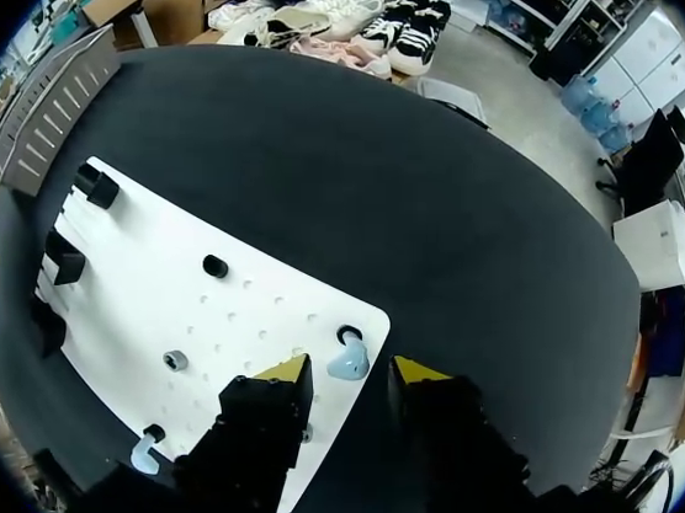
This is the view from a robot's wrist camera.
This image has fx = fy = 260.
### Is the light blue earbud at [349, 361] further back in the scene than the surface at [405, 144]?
nope

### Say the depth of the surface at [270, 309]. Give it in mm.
133 mm

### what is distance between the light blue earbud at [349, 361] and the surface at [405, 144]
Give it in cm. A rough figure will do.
15 cm

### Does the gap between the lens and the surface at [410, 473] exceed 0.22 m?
nope

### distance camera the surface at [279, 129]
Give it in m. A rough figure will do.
0.17 m

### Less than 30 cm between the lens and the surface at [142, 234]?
yep

